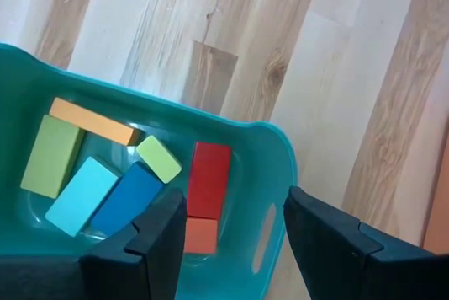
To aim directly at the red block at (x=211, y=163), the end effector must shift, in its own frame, down.
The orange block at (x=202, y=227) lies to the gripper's left.
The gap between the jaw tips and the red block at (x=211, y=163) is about 11.1 cm.
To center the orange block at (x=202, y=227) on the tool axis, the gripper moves 1.6 cm left and 7.4 cm down.
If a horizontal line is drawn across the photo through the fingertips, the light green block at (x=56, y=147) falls above it.
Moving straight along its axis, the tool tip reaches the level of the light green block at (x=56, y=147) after 10.3 cm.
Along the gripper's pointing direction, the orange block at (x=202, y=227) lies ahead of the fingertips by 8.8 cm.
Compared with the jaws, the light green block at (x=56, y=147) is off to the left.
